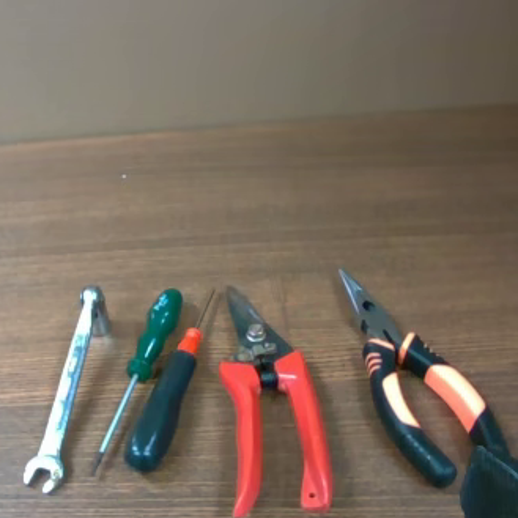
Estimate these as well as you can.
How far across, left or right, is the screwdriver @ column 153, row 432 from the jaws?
Left by 3.2 centimetres
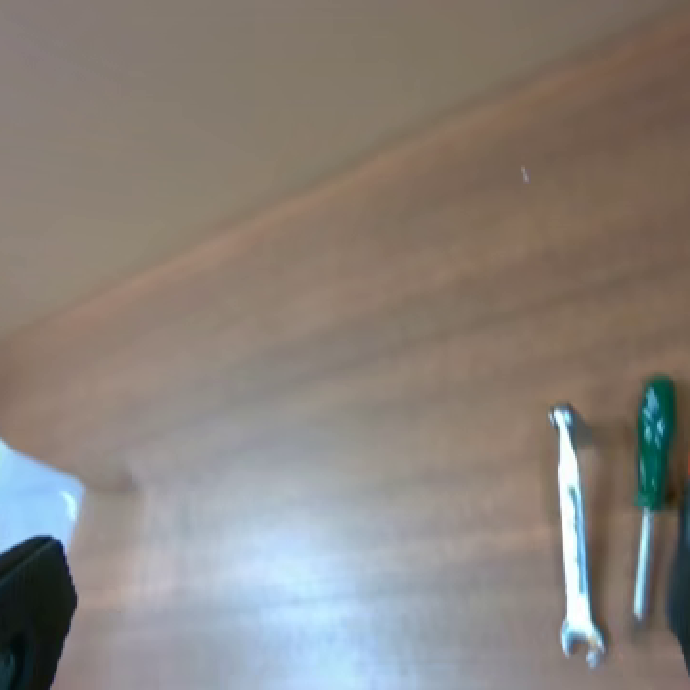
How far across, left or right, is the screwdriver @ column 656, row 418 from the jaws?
Right by 14.8 centimetres
